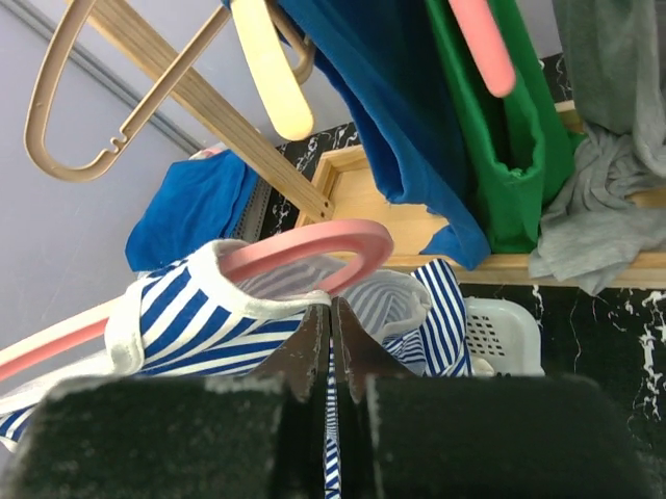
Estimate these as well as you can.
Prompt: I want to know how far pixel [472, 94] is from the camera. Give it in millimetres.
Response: ~247 millimeters.

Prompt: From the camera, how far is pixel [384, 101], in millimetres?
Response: ~279 millimeters.

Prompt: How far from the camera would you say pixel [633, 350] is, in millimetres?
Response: ~399 millimeters.

